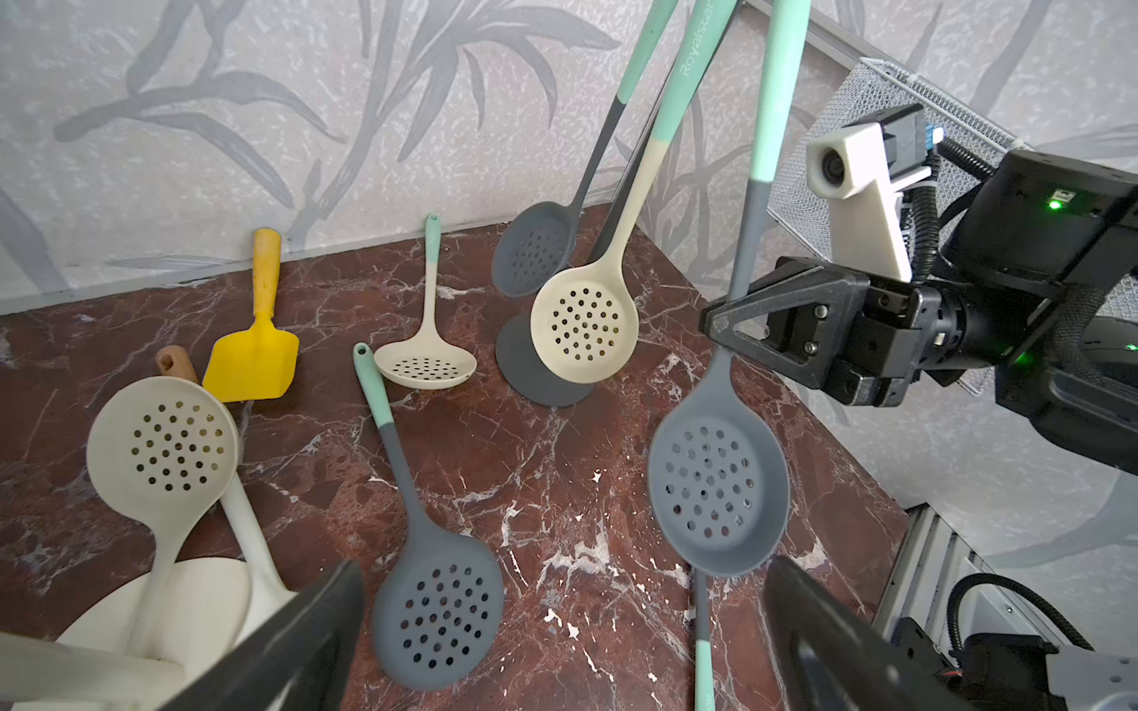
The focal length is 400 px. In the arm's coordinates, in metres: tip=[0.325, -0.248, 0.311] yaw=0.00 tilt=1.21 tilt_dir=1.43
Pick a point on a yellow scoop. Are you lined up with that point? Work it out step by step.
Yellow scoop: pixel (251, 368)
Going straight down, the gripper lands at: (438, 678)
Offset right in the picture: about -0.215 m
Offset up in the picture: about 0.211 m
Picture right, in the arm's axes = (cos(yaw), sin(yaw)) = (cos(0.00), sin(0.00)) = (1.000, 0.000)
Picture up, in the arm's axes = (-sin(yaw), cos(yaw)) = (0.000, 1.000)
Move = offset right * picture right + offset up * picture up = -0.215 * (1.000, 0.000) + 0.211 * (0.000, 1.000) = (-0.215, 0.211) m
New position = tip + move = (0.325, -0.248) + (-0.215, 0.211) = (0.110, -0.037) m
Length of the move = sqrt((-0.215)^2 + 0.211^2) = 0.301 m
Lined up (within 0.02 m)? 0.301 >= 0.02, so no
